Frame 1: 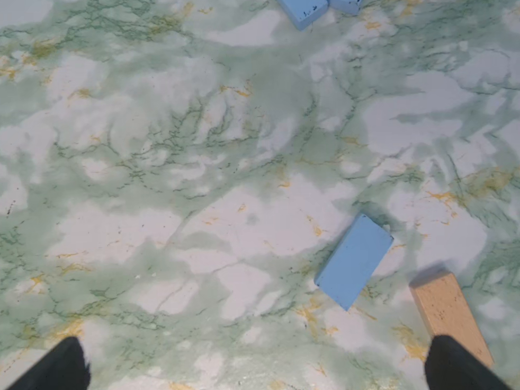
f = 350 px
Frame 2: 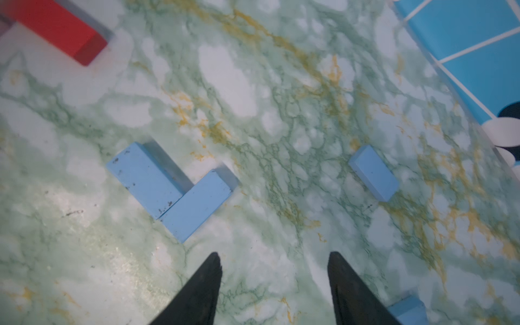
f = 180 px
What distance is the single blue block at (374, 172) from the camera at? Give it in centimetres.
21 cm
